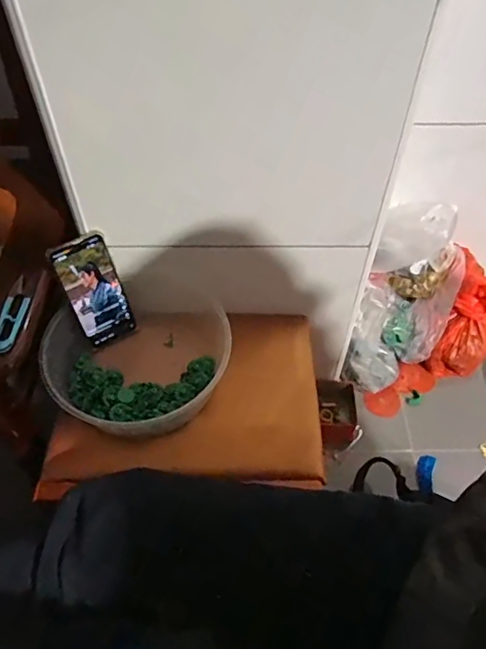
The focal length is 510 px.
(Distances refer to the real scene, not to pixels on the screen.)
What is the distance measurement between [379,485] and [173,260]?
0.550 meters

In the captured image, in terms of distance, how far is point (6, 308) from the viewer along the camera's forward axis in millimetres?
582

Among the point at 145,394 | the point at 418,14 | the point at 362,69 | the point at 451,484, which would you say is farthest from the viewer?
the point at 451,484

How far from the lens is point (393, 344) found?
39.87 inches

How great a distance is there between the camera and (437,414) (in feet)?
3.233

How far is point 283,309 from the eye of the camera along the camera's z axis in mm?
793

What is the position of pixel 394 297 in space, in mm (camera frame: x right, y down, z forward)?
(312, -56, 1048)

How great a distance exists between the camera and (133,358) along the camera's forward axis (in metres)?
0.736

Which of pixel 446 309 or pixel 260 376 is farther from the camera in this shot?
pixel 446 309

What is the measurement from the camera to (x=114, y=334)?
0.730 meters

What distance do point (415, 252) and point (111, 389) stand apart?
0.613 m

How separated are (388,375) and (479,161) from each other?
748 millimetres

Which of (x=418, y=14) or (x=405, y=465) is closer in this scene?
(x=418, y=14)

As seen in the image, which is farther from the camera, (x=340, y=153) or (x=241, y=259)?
(x=241, y=259)

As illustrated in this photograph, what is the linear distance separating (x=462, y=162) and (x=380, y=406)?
804 mm

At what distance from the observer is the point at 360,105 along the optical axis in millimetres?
562

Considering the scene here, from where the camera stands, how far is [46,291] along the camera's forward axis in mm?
635

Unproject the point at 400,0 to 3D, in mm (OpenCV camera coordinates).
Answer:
(143, -293, 462)

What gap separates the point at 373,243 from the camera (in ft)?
2.258

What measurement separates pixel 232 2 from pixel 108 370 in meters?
0.468

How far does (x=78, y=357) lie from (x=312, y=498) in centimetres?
37.3

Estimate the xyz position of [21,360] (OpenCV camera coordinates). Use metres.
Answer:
(-0.258, 0.042, 0.595)

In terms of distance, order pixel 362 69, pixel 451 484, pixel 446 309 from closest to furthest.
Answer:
pixel 362 69, pixel 451 484, pixel 446 309
